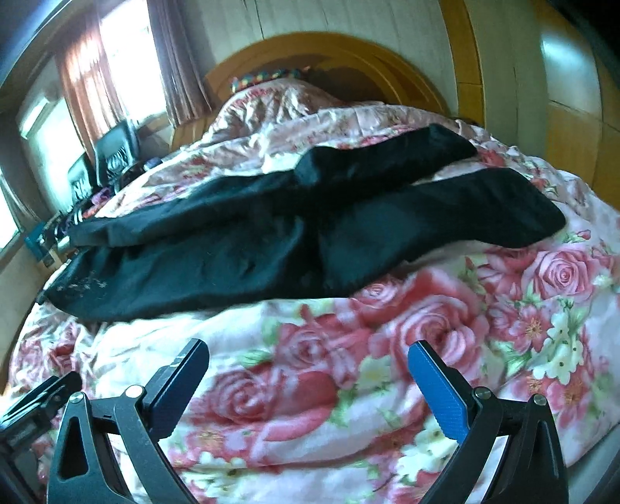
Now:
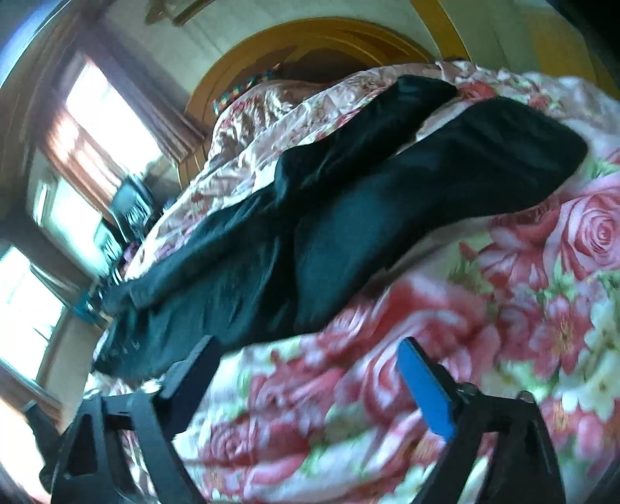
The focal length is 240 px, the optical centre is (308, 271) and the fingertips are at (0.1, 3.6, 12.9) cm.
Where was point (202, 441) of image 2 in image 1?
[200, 391]
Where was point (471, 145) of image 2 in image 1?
[480, 196]
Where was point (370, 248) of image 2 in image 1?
[396, 246]
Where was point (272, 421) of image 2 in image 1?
[302, 370]
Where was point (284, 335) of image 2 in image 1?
[309, 295]
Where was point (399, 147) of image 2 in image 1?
[419, 179]
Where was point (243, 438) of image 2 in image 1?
[261, 388]
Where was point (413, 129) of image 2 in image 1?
[434, 169]
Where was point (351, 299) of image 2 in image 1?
[379, 277]
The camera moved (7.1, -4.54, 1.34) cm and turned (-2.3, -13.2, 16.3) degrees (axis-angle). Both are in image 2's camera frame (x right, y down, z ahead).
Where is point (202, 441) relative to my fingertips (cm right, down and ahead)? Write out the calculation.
Same point in image 1: (200, 391)
Lens distortion: too large to triangulate
Depth ≈ 14.8 cm
Right of the camera ≈ -8.9 cm
Down from the camera ≈ 14.3 cm
Offset = (right, down, depth) - fingertips = (-8.9, 14.3, 14.8) - (0.1, 3.6, 12.9) = (-9.0, 10.7, 1.9) cm
Between the fingers? no
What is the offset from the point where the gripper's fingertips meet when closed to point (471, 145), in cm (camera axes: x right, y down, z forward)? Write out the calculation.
Same point in image 1: (480, 196)
Lens distortion: too large to triangulate
Depth ≈ 14.9 cm
Right of the camera ≈ 14.1 cm
Down from the camera ≈ -10.9 cm
Offset = (right, down, depth) - fingertips = (14.1, -10.9, 14.9) - (0.1, 3.6, 12.9) = (14.0, -14.5, 2.0) cm
Between the fingers? no
